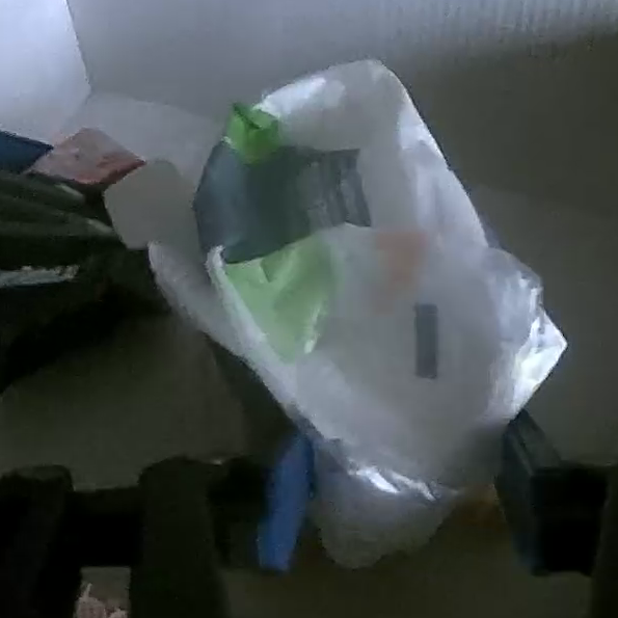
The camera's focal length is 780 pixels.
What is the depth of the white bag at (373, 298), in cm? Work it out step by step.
Physical size ≈ 4.8 cm
Endpoints: (255, 372), (483, 230)
Size in the image = √((483 − 255)² + (372 − 230)²) = 269 px
Depth = focal length × physical size ÷ size in the image = 780 × 4.8 ÷ 269 = 13.9 cm
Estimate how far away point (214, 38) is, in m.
0.30
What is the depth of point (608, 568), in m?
0.07
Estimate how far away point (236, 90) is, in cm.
32.2
